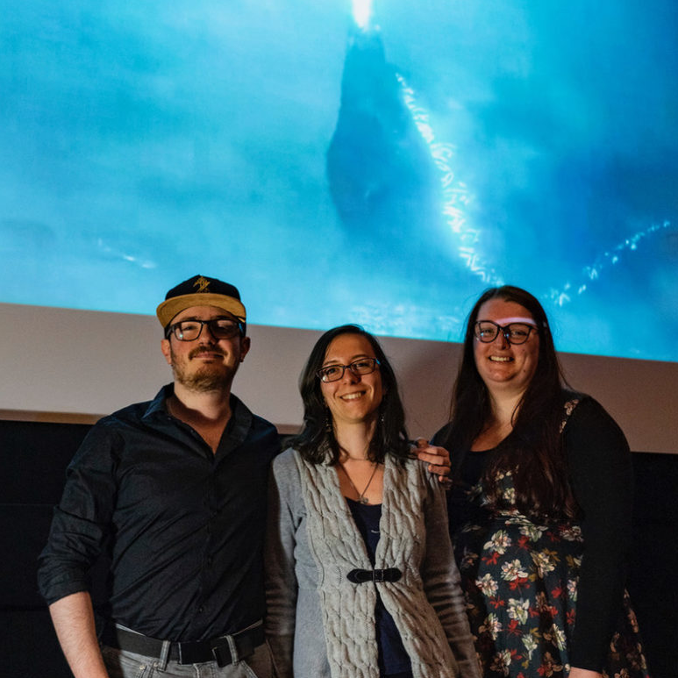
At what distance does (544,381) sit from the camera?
1674 mm

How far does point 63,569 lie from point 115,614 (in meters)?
0.13

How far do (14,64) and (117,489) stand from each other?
1150mm

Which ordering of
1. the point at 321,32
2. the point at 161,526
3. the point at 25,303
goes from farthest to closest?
1. the point at 321,32
2. the point at 25,303
3. the point at 161,526

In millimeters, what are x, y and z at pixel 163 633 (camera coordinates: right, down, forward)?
(-301, 505, 1293)

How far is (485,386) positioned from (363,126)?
0.85 metres

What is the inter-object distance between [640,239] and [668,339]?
334mm

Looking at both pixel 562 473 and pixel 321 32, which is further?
pixel 321 32

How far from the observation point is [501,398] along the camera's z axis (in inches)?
67.9

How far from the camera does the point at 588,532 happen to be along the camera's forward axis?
1.50m

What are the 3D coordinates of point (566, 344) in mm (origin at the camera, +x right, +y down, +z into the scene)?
(688, 17, 2339)

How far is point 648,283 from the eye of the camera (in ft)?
8.10

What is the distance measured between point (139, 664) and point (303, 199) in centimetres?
125

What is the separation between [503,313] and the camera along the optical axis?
67.0 inches

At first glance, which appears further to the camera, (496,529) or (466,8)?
(466,8)

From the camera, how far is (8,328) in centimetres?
175

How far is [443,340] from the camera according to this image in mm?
2188

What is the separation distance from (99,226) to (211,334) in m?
0.61

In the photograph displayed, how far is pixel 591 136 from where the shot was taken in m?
2.44

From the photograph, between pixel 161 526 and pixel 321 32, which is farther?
pixel 321 32

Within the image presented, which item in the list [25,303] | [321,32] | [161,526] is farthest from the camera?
[321,32]

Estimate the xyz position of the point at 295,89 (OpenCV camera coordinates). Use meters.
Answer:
(-0.12, -0.68, 2.11)

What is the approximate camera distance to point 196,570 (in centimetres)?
133
